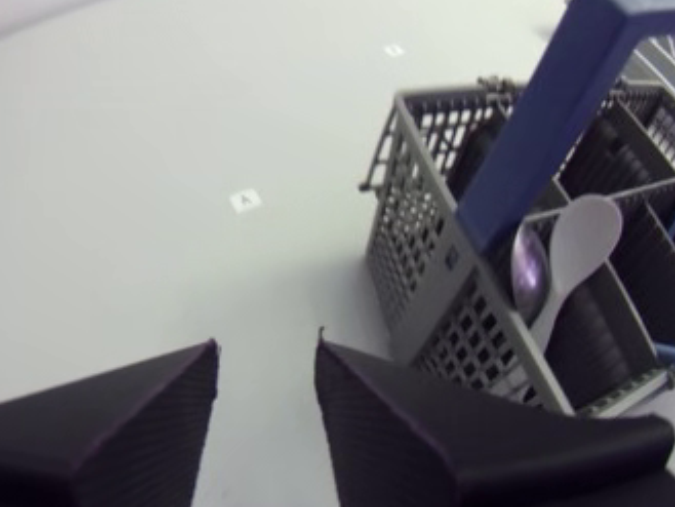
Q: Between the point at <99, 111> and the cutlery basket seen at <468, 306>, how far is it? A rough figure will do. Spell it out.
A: Three hundred twenty-five millimetres
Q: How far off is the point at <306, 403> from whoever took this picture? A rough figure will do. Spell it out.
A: Two hundred thirty-one millimetres
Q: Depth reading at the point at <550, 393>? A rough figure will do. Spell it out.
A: One hundred twenty-four millimetres
